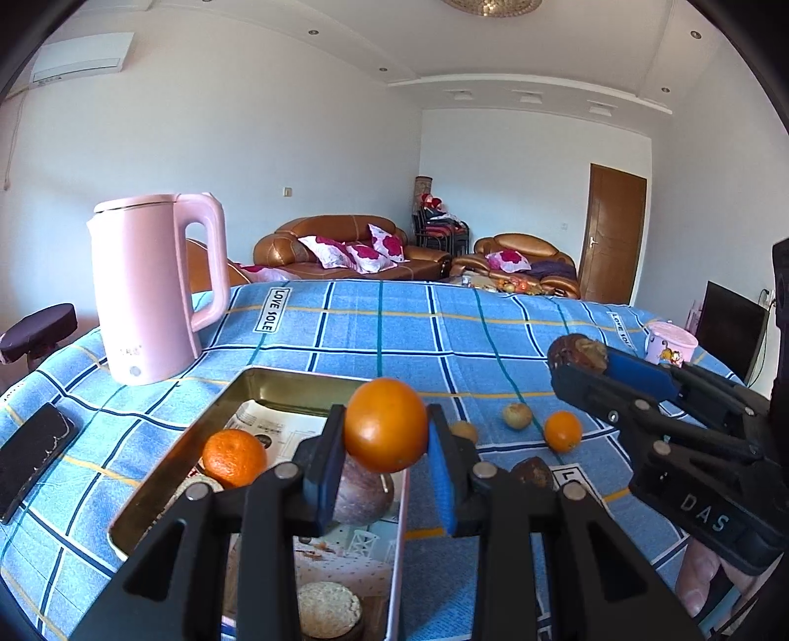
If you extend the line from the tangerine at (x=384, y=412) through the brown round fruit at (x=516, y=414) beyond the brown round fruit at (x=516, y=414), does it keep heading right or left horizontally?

right

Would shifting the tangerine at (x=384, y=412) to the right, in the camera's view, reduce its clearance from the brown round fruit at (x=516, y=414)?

yes

